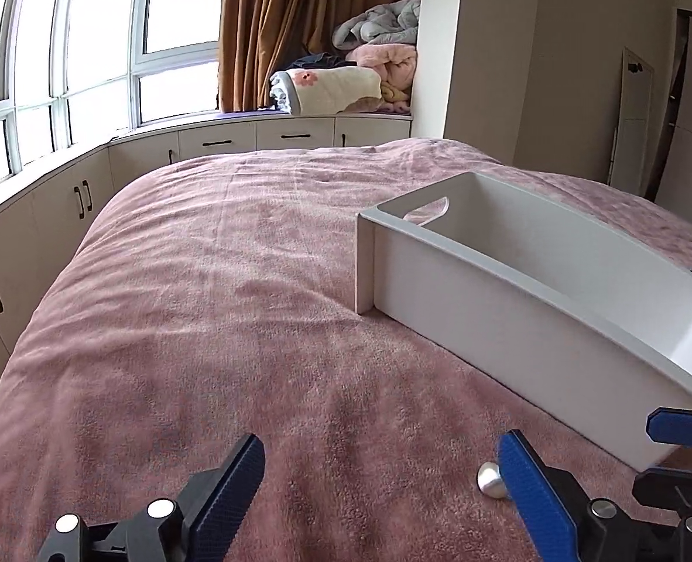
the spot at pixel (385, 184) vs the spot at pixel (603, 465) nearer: The spot at pixel (603, 465)
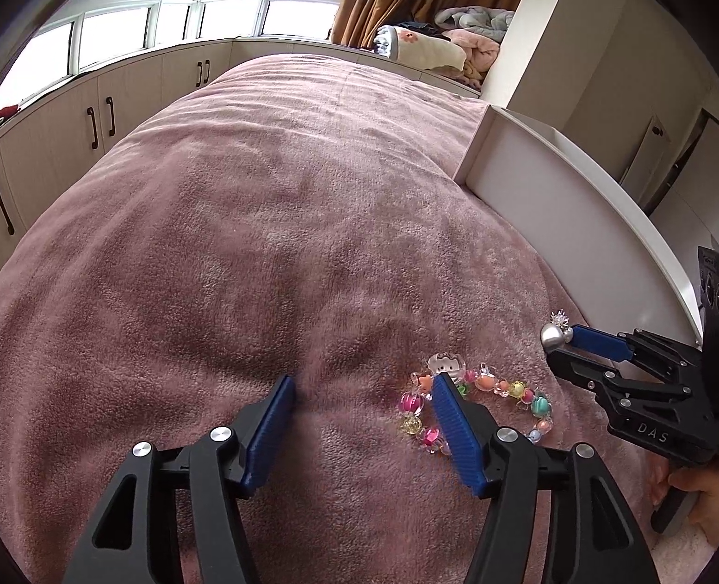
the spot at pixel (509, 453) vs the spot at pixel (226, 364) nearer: The spot at pixel (509, 453)
